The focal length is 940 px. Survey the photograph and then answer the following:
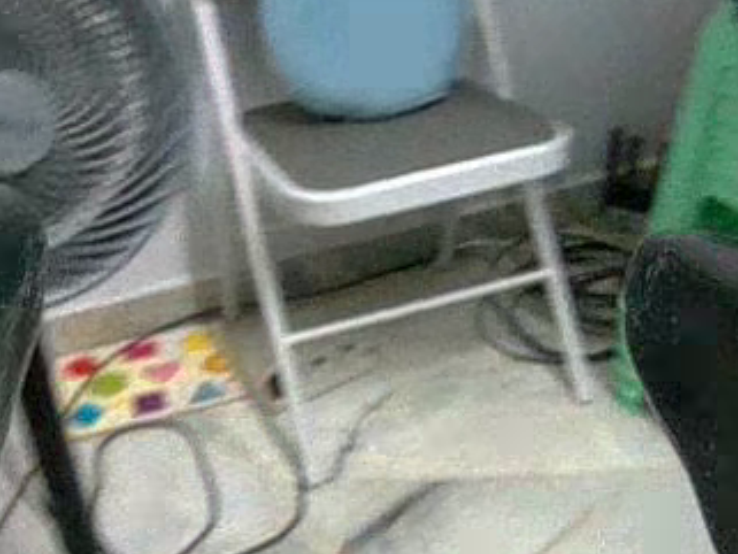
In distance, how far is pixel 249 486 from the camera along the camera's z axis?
1.18 m

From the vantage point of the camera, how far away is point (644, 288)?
104 millimetres

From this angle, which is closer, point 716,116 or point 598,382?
point 716,116

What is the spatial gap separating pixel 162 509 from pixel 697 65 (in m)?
0.80

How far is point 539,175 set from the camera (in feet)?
3.65

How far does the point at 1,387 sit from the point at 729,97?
100.4 cm

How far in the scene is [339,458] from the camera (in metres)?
1.22

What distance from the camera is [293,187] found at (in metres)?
1.03

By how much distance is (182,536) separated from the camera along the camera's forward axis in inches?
44.15

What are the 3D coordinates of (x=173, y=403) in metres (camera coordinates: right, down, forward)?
(-0.276, 0.178, 1.315)

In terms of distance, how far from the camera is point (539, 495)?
1.16 metres

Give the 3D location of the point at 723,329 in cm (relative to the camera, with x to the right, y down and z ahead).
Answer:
(3.2, 0.5, 8.8)

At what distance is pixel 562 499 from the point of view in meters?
1.15

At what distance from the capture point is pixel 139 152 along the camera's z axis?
61.9 centimetres

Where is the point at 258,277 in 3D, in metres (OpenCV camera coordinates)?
(-0.142, 0.000, 1.188)

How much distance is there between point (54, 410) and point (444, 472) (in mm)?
575

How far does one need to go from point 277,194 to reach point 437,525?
1.404ft

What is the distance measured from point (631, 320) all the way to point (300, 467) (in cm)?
112.9

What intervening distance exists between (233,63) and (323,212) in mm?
317
